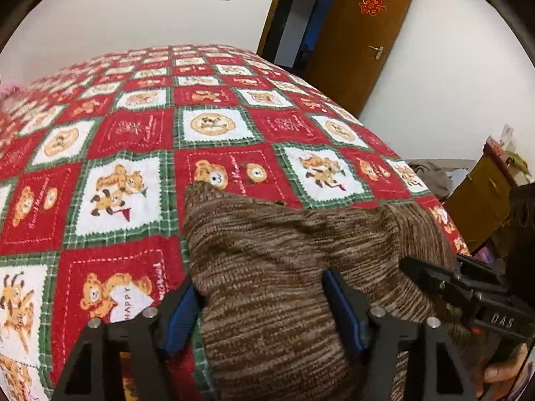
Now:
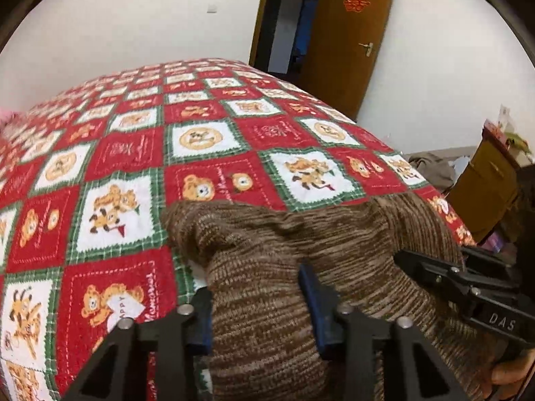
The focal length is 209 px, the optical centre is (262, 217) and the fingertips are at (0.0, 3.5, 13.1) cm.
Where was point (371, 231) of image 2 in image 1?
[383, 234]
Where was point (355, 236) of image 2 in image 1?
[370, 238]
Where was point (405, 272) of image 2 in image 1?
[409, 278]
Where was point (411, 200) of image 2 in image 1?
[417, 209]
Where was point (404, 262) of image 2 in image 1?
[409, 268]
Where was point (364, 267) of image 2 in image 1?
[378, 269]
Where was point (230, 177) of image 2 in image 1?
[243, 167]
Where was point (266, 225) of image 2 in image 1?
[287, 223]
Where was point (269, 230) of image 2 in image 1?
[292, 226]
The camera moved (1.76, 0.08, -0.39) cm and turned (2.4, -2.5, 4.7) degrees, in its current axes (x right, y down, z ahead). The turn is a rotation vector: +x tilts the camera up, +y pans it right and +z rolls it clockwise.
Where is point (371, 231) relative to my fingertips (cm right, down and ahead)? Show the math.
Same point in image 1: (383, 234)
Lens distortion: too large to triangulate
Estimated depth ≈ 12.8 cm
Right of the camera ≈ 7.4 cm
Down from the camera ≈ 0.9 cm
From the fingertips = (right, down, depth) − fingertips = (7.4, 0.9, 12.8) − (0.0, 3.5, 13.1) = (7.4, -2.6, -0.3) cm
Would closing now pinch that exact spot? no
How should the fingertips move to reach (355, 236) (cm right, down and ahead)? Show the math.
Same point in image 1: (370, 238)
Lens distortion: too large to triangulate
Estimated depth ≈ 12.7 cm
Right of the camera ≈ 6.1 cm
Down from the camera ≈ 1.2 cm
From the fingertips = (right, down, depth) − fingertips = (6.1, 1.2, 12.7) − (0.0, 3.5, 13.1) = (6.1, -2.3, -0.4) cm
Would closing now pinch that exact spot? no
